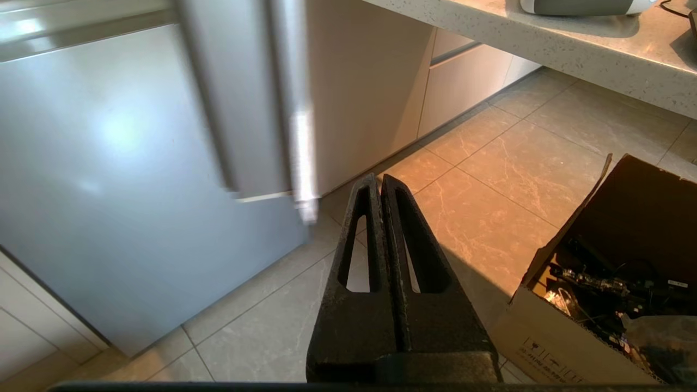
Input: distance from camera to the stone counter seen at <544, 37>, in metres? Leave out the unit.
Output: 0.414
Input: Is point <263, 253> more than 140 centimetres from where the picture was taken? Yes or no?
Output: No
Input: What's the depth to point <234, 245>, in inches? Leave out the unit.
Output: 37.5
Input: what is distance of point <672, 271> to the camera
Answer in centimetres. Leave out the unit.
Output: 99.4
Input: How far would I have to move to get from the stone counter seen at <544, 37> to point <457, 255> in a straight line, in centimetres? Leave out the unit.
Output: 86.5
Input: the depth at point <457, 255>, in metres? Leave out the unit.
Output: 1.176
